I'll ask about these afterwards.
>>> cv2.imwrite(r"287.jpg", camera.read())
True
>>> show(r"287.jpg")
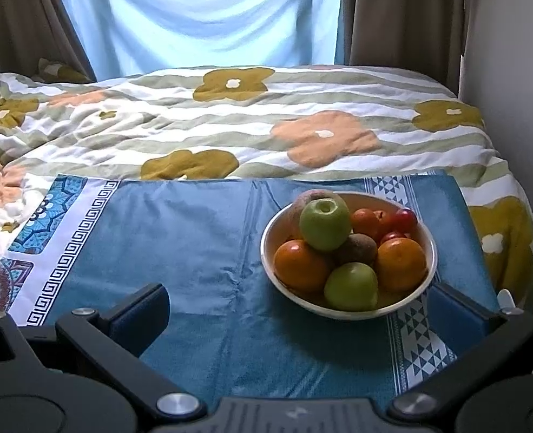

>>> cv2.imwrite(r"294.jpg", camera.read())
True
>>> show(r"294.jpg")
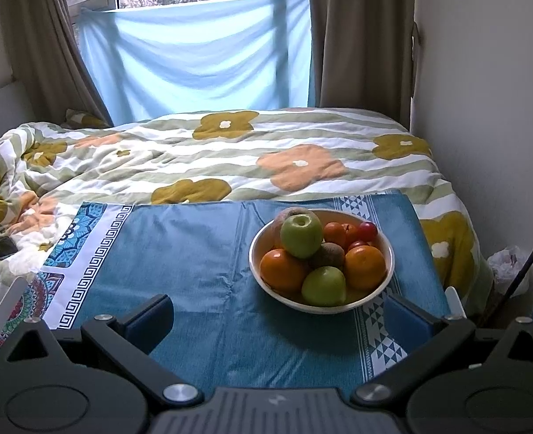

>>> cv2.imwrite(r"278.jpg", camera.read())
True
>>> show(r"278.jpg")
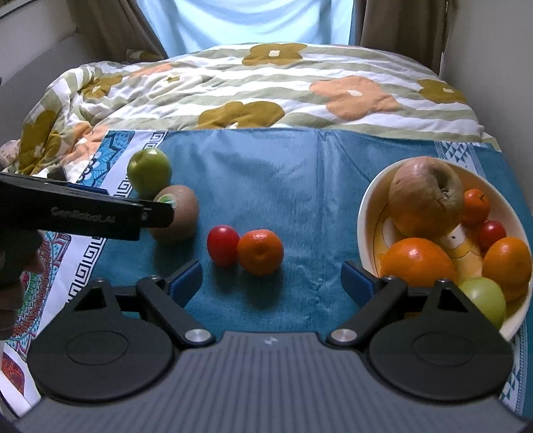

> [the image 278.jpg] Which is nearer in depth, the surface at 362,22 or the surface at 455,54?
the surface at 455,54
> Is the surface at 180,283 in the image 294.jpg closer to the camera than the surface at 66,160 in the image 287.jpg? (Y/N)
Y
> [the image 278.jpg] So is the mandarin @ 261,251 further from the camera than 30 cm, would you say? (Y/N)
N
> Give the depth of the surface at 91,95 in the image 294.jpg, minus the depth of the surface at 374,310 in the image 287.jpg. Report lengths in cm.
124.4 cm
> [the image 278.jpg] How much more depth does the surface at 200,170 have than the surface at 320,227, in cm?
approx. 6.1 cm
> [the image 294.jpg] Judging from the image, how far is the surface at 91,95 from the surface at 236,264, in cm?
approx. 171.0 cm
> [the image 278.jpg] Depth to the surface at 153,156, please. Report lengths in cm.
approx. 24.4 cm
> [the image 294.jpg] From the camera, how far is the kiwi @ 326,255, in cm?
approx. 41.2 cm
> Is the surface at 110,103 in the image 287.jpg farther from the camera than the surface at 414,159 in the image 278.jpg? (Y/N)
Y
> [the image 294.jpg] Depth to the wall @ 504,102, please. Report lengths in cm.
approx. 78.9 cm
